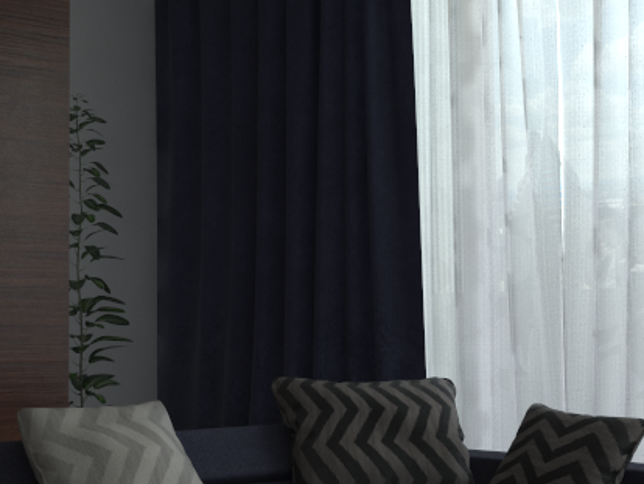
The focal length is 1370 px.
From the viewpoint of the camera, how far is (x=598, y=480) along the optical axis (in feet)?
12.2

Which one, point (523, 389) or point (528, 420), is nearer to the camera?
point (528, 420)

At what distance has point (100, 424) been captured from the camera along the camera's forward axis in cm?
350

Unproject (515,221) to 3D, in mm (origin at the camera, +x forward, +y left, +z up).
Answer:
(4897, -683, 72)

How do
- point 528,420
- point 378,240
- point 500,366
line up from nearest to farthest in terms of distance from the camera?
point 528,420, point 500,366, point 378,240

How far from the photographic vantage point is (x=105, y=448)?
3.42 meters

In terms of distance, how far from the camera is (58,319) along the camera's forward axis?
4698mm

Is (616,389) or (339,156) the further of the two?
(339,156)

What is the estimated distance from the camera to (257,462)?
402cm

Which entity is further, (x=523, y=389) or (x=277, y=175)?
(x=277, y=175)

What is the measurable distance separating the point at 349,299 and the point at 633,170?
1310 mm

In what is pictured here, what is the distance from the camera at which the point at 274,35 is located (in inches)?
227

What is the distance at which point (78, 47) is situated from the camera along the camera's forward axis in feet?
19.9

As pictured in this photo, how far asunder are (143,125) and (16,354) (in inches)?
77.1

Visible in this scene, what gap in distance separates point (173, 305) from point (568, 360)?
210cm

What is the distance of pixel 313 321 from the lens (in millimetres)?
5604

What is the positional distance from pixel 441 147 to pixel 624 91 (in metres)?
0.80

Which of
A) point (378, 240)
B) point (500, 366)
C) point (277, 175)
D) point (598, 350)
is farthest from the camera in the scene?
point (277, 175)

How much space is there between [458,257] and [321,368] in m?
0.77

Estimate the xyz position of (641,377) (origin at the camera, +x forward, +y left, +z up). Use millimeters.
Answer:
(4552, -1043, -443)

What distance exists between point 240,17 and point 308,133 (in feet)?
2.22

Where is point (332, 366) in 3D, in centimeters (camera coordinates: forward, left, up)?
(546, -4, -49)

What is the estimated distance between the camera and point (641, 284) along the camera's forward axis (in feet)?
15.0
